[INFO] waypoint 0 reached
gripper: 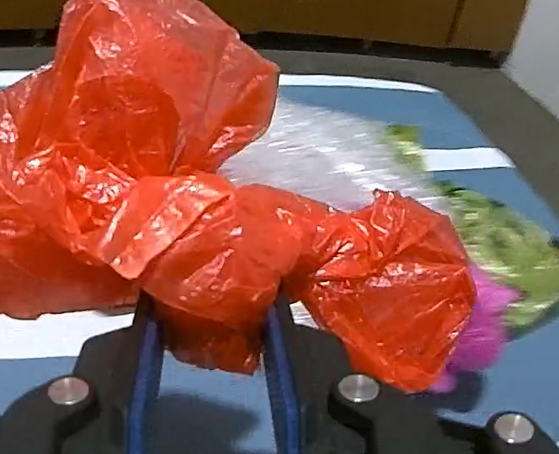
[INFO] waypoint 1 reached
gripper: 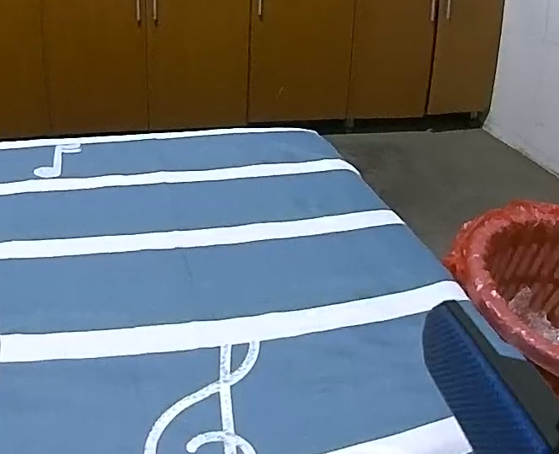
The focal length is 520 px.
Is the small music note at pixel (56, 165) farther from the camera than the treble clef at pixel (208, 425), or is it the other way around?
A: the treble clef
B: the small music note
B
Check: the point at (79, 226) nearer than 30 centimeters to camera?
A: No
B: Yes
A
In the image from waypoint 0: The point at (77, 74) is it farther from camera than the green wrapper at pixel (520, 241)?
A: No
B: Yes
A
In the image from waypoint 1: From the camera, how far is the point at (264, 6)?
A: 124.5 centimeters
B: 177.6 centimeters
B
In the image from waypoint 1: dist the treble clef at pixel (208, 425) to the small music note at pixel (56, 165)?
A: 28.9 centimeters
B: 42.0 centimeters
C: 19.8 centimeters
B
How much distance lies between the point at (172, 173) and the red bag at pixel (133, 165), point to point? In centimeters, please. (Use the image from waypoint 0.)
0.9 centimeters.
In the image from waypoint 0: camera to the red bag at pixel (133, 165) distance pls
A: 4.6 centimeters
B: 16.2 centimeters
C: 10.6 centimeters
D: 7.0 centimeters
C
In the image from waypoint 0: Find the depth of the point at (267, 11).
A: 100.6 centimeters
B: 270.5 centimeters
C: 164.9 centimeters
C
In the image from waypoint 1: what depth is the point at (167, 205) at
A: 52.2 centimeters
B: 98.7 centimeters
A
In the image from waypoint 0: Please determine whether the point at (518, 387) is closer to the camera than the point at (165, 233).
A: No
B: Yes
A
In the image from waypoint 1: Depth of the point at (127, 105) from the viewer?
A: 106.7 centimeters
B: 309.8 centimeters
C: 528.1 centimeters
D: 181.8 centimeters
D
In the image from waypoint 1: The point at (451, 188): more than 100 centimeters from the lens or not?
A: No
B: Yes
B
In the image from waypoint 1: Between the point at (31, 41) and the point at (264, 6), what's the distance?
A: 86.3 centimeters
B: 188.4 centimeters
A
